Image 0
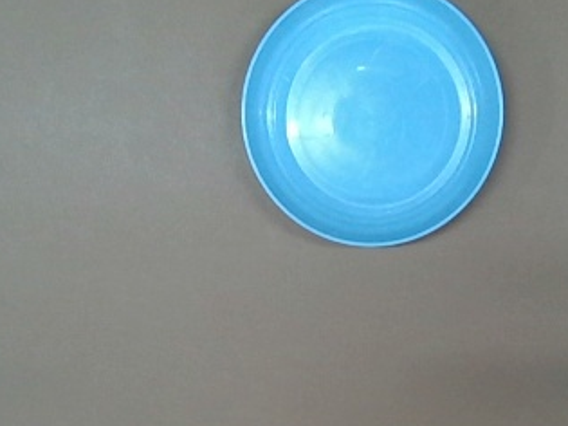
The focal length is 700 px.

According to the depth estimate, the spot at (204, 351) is 23.1 inches from the camera.
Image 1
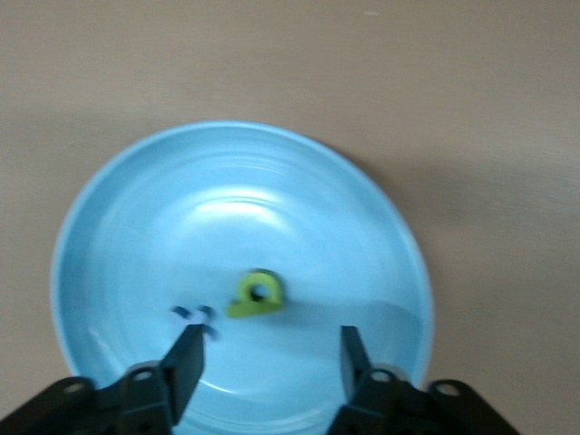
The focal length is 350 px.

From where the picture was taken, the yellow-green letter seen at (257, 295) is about 7.6 inches away.
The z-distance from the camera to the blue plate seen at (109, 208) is 7.3 inches.
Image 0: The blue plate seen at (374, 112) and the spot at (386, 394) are 9.0 inches apart.
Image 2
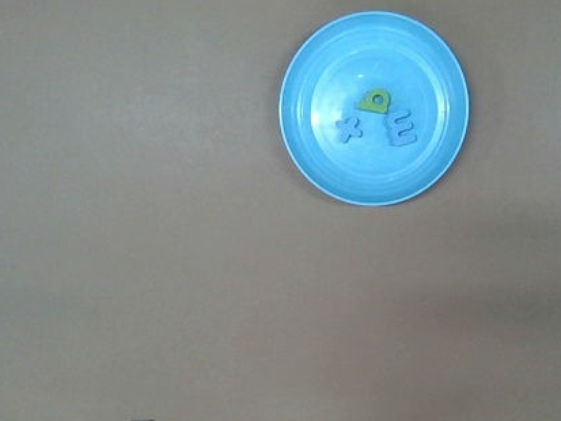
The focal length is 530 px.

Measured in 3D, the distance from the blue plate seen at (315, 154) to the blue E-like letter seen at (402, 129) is 3.8 inches.
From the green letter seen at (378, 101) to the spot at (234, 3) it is 7.3 inches.
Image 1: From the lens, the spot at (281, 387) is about 7.9 inches away.
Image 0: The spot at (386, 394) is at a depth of 22.3 inches.
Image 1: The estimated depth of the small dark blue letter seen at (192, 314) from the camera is 7.8 inches.
